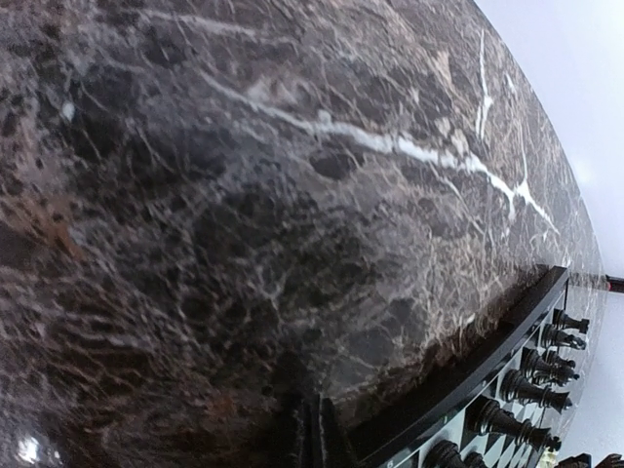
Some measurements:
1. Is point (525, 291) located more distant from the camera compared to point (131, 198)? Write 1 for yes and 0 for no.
1
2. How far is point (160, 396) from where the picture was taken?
7.2cm.
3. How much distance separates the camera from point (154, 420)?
7.1cm.
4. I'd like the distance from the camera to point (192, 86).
7.2cm.
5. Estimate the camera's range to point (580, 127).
23.3cm.
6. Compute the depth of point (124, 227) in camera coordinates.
6.7cm.
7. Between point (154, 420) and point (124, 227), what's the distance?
5.0cm.
